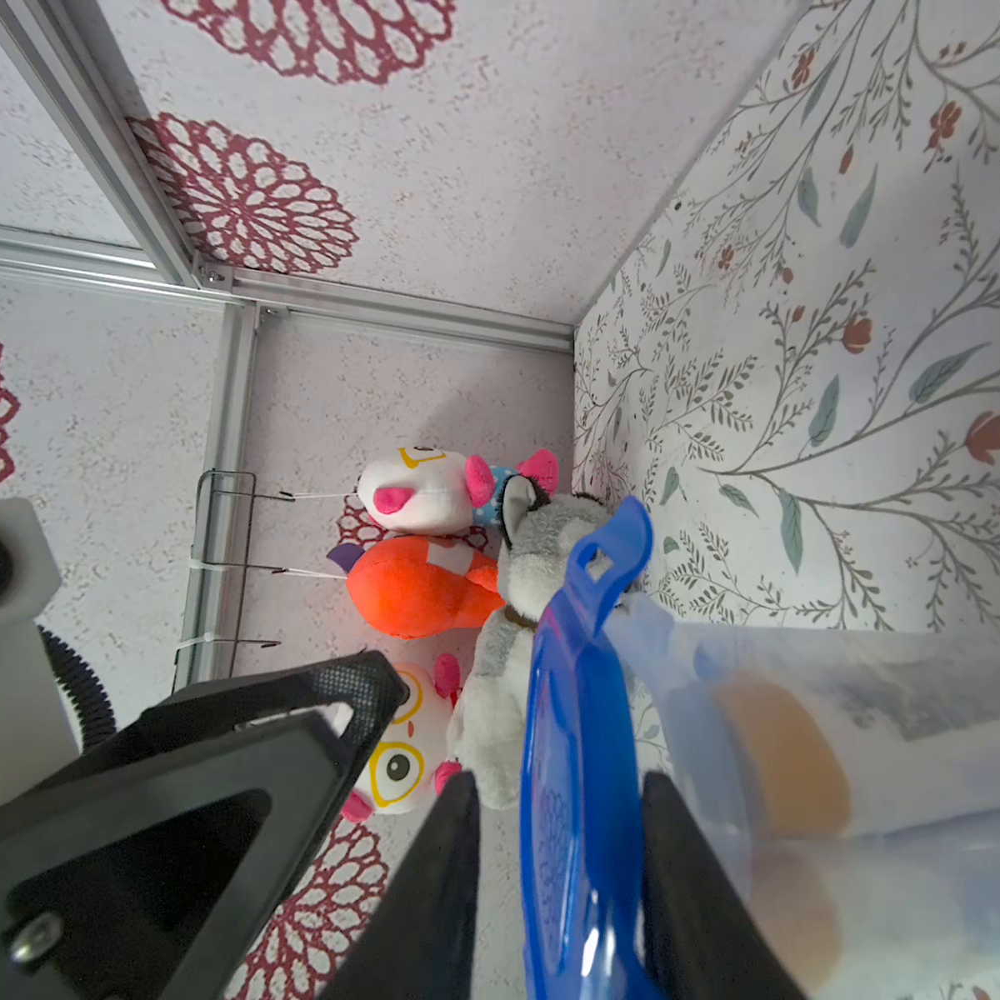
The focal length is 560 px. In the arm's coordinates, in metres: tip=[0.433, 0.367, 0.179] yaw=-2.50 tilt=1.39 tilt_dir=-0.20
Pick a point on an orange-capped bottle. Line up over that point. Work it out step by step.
Orange-capped bottle: pixel (934, 735)
Where the gripper would land: (961, 794)
Gap right in the picture ≈ -0.003 m
Gap up in the picture ≈ 0.011 m
Picture right, in the arm's axes = (cos(yaw), sin(yaw)) = (cos(-2.50), sin(-2.50)) = (-0.801, -0.598)
Picture up, in the arm's axes = (-sin(yaw), cos(yaw)) = (0.598, -0.801)
Move = gap right × picture right + gap up × picture up = -0.003 × (-0.801, -0.598) + 0.011 × (0.598, -0.801) = (0.009, -0.007) m
Target = tip + move = (0.433, 0.367) + (0.009, -0.007) = (0.442, 0.360) m
Length of the move = √(0.009² + (-0.007)²) = 0.011 m
Lined up before the move (within 0.02 m)? 0.011 < 0.02, so yes
